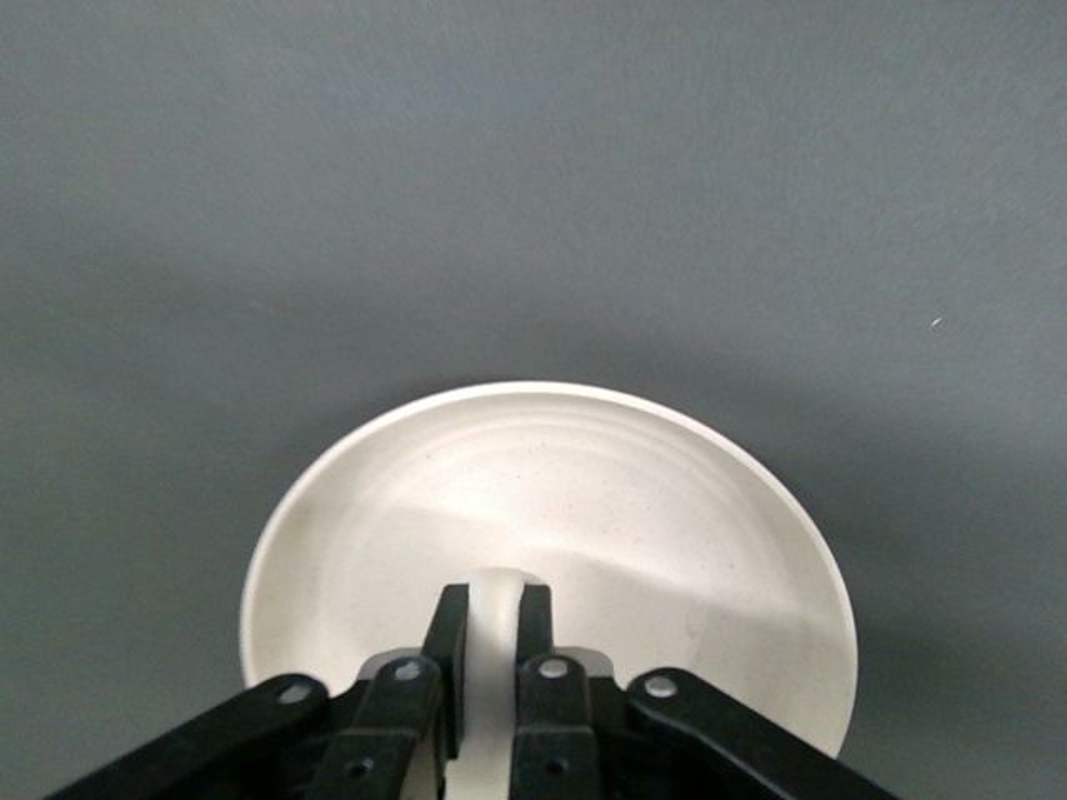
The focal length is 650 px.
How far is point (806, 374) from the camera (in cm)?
19.8
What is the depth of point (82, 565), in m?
0.24
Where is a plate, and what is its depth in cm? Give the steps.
Location: (679, 559)
Endpoints: (271, 517), (843, 586)
Span in the image = √((843 - 271)² + (586 - 517)²) = 576 px
True span ≈ 18.0 cm
Depth = focal length × true span / span in the image = 650 × 18.0 / 576 = 20.3 cm
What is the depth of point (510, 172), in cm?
18.9
